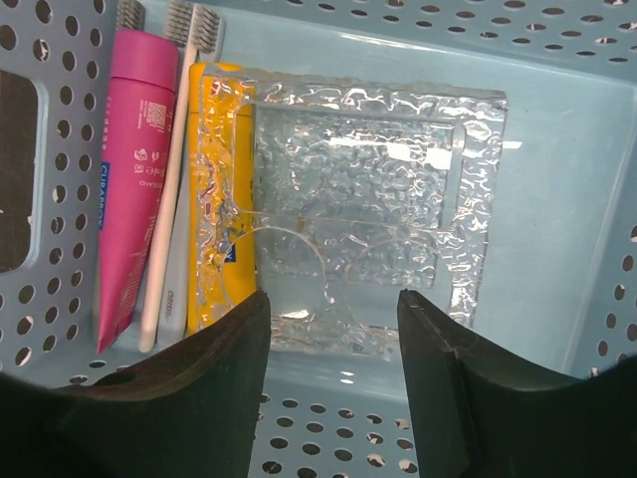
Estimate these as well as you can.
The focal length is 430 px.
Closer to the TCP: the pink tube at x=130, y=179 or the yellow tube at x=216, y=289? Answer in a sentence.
Comparing the pink tube at x=130, y=179 with the yellow tube at x=216, y=289, the fingertips are nearer to the yellow tube.
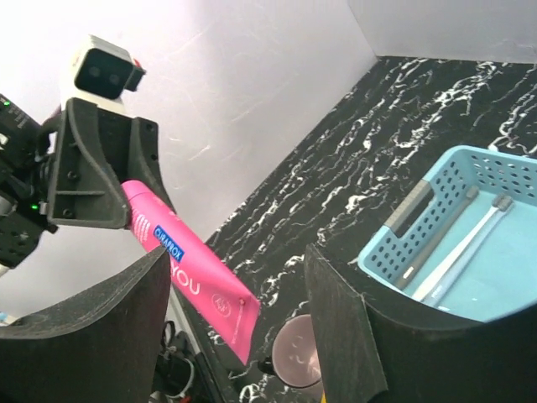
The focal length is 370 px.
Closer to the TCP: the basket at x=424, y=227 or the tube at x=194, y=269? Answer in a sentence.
Comparing the basket at x=424, y=227 with the tube at x=194, y=269, the fingertips are nearer to the tube.
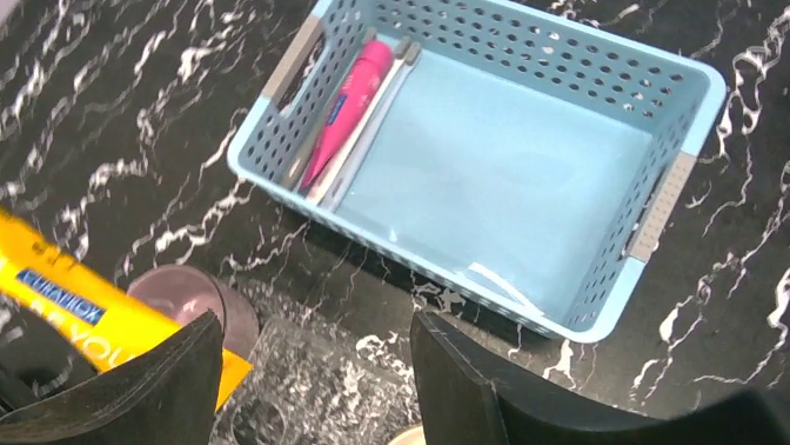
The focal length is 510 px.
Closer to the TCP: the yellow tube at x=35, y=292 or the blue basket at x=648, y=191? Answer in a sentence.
Comparing the yellow tube at x=35, y=292 with the blue basket, the fingertips are nearer to the yellow tube.
